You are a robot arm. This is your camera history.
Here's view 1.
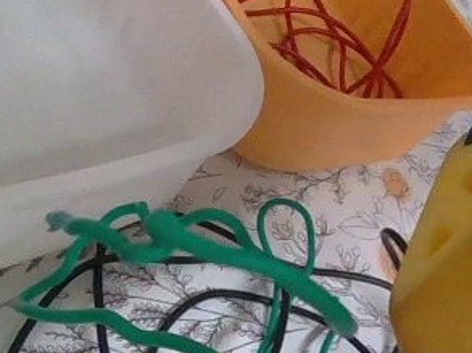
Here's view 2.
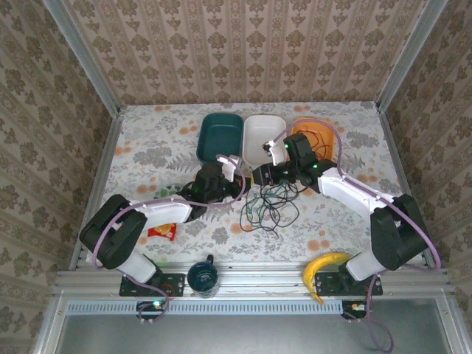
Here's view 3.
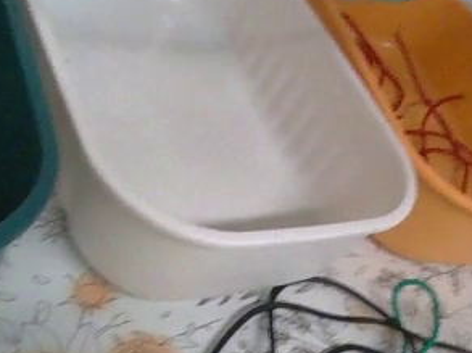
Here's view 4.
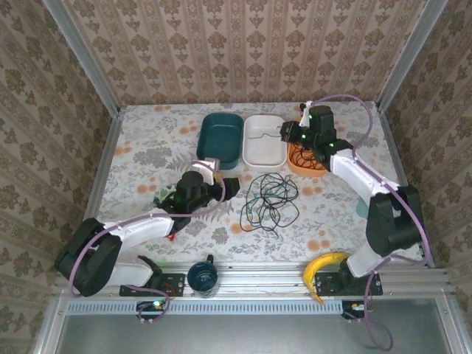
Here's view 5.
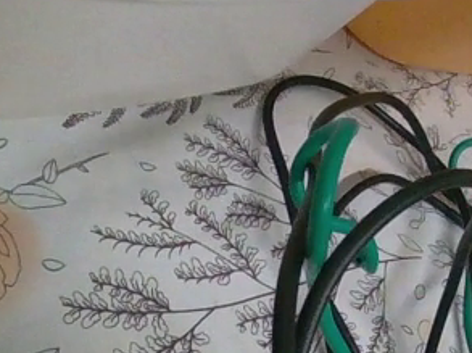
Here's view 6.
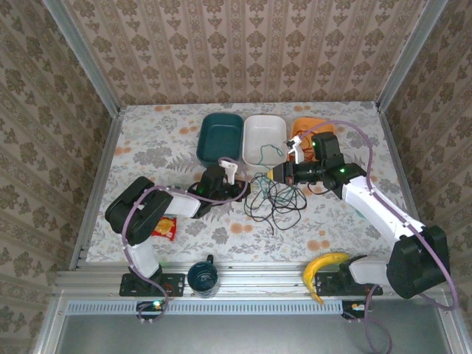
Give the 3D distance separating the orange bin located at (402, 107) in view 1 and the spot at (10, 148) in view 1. 0.159 m
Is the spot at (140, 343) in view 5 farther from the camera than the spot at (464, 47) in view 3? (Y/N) N
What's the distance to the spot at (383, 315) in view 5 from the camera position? 0.185 m
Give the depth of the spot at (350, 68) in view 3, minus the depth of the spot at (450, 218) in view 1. 0.246 m
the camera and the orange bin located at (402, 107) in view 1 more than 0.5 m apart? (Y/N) N
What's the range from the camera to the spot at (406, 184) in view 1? 0.349 m
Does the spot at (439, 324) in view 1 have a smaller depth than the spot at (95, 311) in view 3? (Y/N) Y
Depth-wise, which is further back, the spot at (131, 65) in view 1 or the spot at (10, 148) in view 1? the spot at (131, 65) in view 1
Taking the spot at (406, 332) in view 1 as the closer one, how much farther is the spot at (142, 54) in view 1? 0.198 m
